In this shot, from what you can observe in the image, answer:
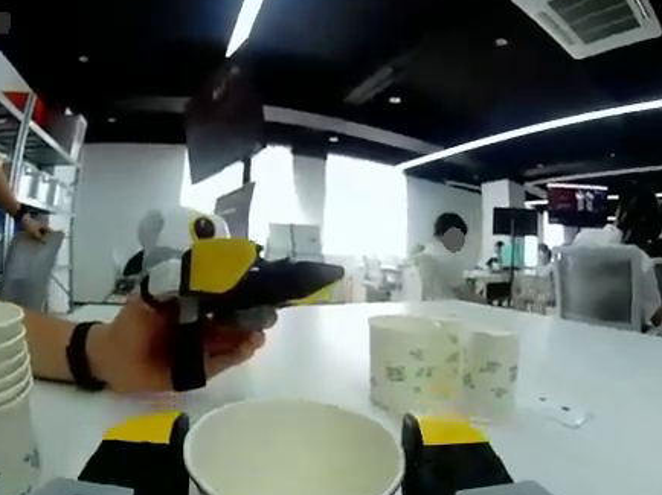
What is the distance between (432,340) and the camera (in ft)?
0.93

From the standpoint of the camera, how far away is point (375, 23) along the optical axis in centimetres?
235.4

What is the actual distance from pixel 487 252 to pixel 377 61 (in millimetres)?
4453

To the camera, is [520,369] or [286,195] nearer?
[520,369]

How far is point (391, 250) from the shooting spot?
19.169 feet

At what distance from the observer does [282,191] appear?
16.887ft

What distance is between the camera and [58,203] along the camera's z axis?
224.6cm

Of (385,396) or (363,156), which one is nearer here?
(385,396)

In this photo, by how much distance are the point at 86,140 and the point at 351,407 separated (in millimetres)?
5619

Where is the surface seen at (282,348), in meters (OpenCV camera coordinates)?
(-0.073, 0.156, 0.481)

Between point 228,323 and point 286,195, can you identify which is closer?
point 228,323

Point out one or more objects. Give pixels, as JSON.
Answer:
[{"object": "white table", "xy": [641, 451]}]

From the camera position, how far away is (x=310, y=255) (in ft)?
16.49

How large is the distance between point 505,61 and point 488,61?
0.603 feet

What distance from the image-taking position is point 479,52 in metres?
2.50

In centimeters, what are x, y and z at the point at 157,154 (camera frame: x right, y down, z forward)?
(-265.1, -151.4, 439.8)

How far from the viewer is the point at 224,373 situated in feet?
1.14

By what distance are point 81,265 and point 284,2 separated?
439.4 centimetres
